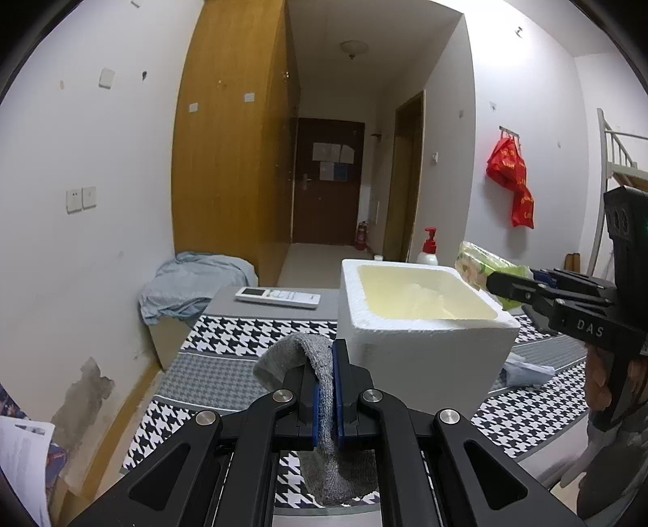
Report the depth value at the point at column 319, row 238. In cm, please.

403.3 cm or so.

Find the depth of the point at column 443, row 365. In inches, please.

That's 7.8 in.

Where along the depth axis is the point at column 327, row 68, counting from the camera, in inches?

The depth is 90.7 in.

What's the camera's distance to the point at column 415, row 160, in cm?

Roughly 213.9 cm from the viewpoint.

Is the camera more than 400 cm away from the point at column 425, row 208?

Nope

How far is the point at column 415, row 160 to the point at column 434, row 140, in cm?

I'd say 48.2 cm.

